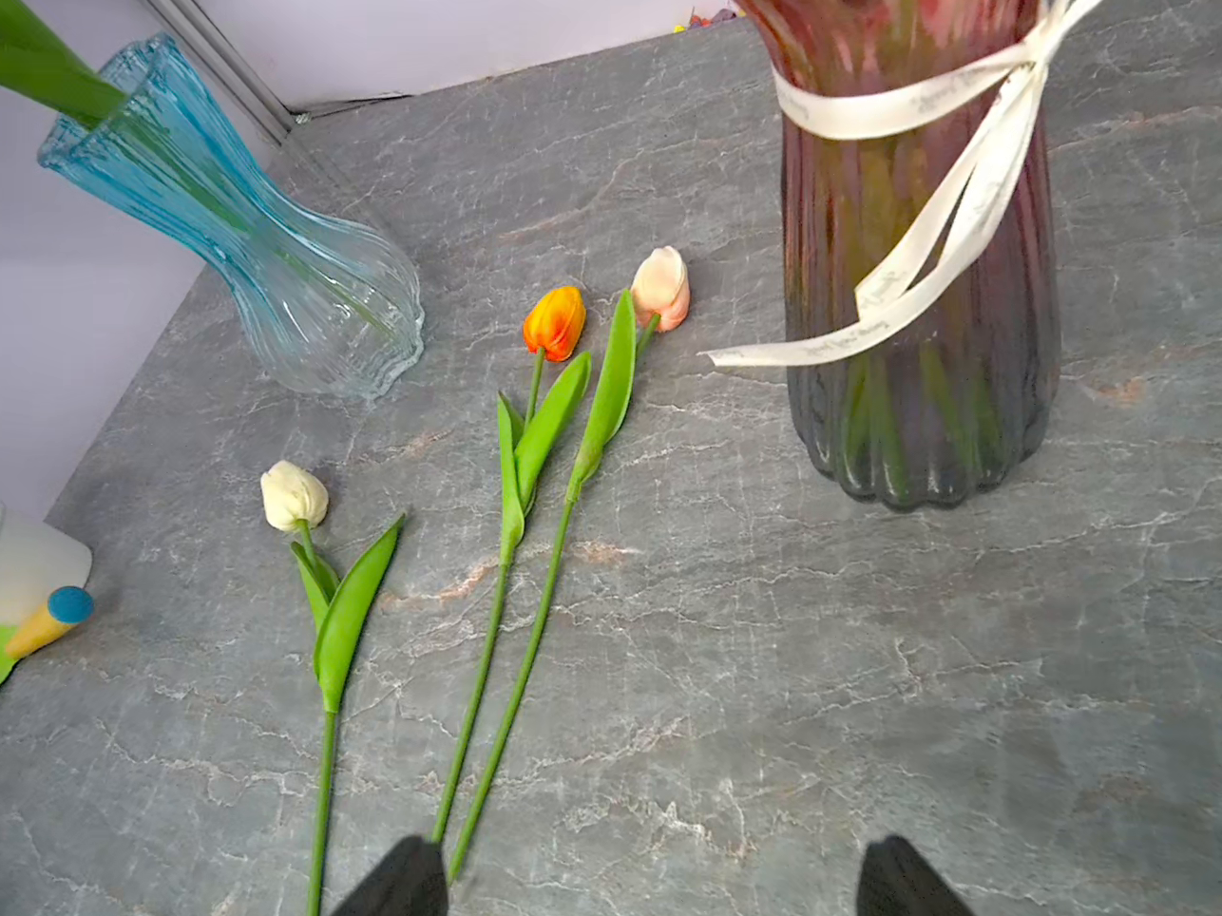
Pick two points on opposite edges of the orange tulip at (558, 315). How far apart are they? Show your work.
Physical span ≈ 4.5 cm
Edges: (540, 355), (572, 287)
Apparent span = √((572 − 540)² + (355 − 287)²) = 75 px
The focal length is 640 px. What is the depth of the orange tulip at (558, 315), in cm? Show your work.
Depth = focal length × physical span ÷ apparent span = 640 × 4.5 ÷ 75 = 38.4 cm
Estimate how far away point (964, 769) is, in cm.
23.2
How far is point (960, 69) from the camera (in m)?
0.137
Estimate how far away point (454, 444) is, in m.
0.407
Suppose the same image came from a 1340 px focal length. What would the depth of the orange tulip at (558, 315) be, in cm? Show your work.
Depth = focal length × physical span ÷ apparent span = 1340 × 4.5 ÷ 75 = 80.4 cm
